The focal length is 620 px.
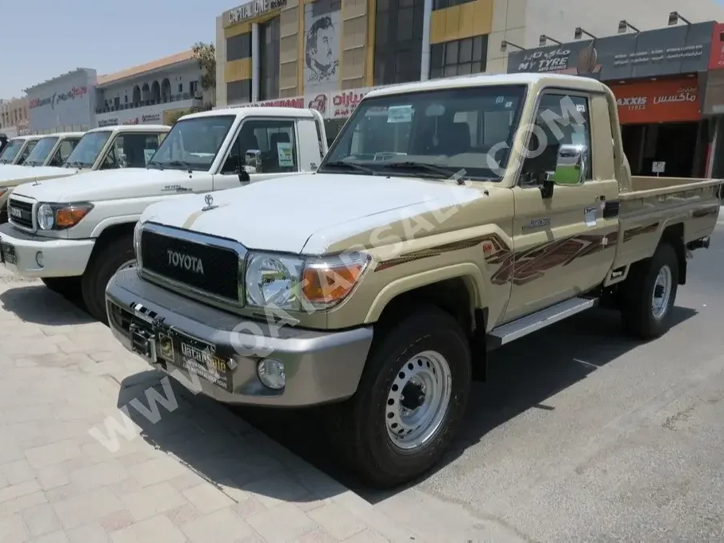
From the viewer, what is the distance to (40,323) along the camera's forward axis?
5954mm

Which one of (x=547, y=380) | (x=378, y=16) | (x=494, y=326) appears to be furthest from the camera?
(x=378, y=16)

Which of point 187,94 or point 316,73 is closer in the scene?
point 316,73

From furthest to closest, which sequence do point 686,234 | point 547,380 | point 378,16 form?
point 378,16, point 686,234, point 547,380

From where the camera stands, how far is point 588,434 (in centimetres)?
398

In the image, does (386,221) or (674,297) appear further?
(674,297)

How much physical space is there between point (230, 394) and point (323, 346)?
538mm

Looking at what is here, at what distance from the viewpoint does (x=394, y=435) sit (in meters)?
3.29

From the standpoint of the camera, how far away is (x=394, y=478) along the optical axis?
3234mm

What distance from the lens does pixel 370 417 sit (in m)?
3.00

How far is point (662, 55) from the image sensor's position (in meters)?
20.7

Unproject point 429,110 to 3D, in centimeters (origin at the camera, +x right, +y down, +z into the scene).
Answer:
(46, -109, 419)

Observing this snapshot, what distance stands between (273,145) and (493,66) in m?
20.9

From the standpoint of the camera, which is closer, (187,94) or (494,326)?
(494,326)

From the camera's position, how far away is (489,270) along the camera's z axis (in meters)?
3.53

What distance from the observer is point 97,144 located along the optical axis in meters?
8.51

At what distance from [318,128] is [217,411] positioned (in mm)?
4034

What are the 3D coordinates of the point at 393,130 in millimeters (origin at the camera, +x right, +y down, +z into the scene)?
(222, -984, 4320)

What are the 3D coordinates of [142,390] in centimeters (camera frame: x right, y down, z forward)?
(-155, 84, 431)

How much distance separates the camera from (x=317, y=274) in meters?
2.74

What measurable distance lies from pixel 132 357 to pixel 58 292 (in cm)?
275

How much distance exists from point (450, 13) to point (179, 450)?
26.9m

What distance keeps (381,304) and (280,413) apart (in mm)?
1513
